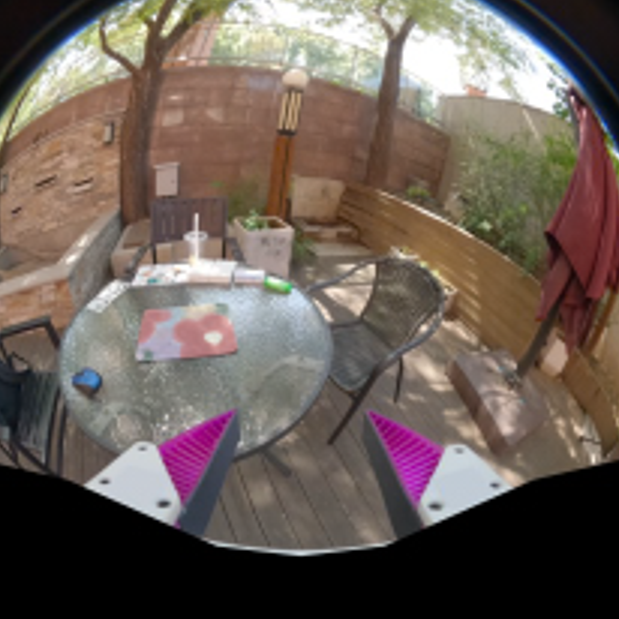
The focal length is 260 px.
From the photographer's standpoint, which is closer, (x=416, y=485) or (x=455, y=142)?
(x=416, y=485)

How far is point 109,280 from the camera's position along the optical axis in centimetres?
200.9

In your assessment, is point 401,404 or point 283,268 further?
point 283,268

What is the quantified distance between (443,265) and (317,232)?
170.3 cm

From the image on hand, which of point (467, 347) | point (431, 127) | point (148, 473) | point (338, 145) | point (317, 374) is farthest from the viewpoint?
point (431, 127)

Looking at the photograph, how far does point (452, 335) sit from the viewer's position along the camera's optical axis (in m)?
2.23

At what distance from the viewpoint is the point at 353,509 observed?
89.4 centimetres

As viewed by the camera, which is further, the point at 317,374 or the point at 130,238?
the point at 130,238

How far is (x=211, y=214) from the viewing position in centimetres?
141.1

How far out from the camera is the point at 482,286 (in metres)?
2.15

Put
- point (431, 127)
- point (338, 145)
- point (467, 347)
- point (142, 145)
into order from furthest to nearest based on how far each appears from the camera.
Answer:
point (431, 127)
point (338, 145)
point (142, 145)
point (467, 347)

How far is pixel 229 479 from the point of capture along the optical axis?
936 millimetres

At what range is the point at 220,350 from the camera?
0.59 metres

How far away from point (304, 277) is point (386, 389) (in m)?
1.41

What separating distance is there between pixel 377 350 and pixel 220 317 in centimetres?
79.4

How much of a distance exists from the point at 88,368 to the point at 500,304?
2.78m

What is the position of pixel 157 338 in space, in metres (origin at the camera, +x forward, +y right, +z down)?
(0.580, -0.380, 0.069)

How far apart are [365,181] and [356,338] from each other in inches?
123.77

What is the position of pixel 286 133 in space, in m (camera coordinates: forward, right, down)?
(2.107, -0.201, -1.694)

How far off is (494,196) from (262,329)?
3.30 meters

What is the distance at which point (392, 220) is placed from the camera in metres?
3.10

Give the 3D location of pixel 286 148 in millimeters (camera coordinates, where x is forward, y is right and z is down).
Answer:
(2197, -204, -1559)

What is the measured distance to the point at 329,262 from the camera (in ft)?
9.82
